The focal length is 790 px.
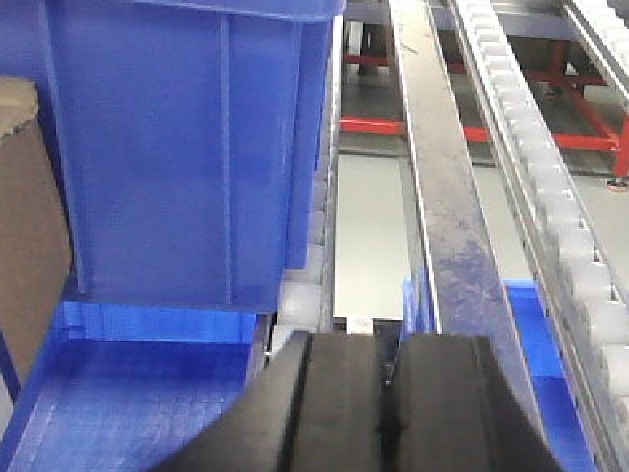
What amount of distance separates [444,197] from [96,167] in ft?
0.66

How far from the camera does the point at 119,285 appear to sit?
1.270 feet

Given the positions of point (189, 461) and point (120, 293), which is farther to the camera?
point (120, 293)

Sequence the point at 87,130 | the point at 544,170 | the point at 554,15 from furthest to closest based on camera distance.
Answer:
the point at 554,15, the point at 544,170, the point at 87,130

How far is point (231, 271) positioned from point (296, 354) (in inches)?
10.54

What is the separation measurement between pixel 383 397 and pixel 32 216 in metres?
0.26

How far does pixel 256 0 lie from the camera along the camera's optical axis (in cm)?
29.5

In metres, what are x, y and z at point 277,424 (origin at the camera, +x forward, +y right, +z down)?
(0.093, -0.004, 0.022)

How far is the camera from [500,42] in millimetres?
782

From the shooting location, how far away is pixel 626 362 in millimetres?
376

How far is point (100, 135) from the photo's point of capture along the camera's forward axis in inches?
13.36

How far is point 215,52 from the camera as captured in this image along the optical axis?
12.36 inches

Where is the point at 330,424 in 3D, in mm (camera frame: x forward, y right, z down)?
(98, 2, 23)

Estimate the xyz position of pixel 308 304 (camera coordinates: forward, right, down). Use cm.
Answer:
(45.3, -0.4, 3.9)

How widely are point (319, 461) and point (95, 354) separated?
1005 millimetres

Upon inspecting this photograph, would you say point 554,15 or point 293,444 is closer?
point 293,444

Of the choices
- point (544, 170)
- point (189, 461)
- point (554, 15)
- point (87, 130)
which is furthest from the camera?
point (554, 15)

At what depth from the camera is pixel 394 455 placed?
0.298 ft

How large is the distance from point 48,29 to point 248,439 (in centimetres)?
25.9

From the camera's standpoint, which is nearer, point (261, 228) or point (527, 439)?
point (527, 439)

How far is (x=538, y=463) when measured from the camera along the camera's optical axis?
0.09 metres

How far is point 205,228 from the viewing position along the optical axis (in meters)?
0.37

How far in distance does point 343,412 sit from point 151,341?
97.7 centimetres
